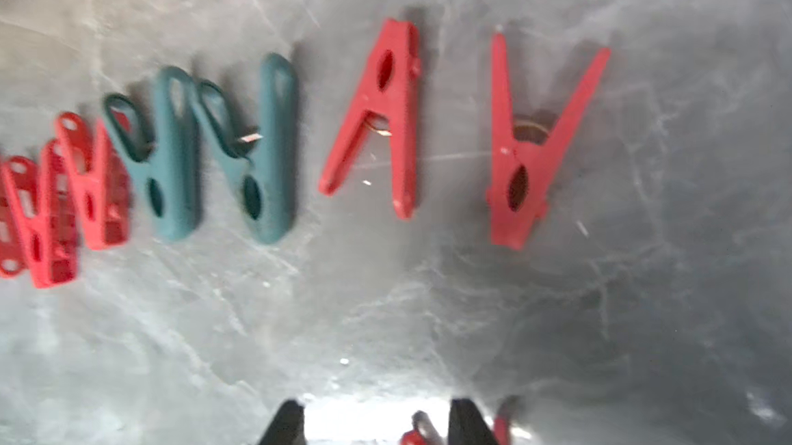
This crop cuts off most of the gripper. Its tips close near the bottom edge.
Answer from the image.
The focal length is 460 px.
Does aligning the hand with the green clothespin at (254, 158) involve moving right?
No.
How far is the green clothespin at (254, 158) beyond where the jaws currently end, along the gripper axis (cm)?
6.9
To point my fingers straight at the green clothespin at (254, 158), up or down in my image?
up
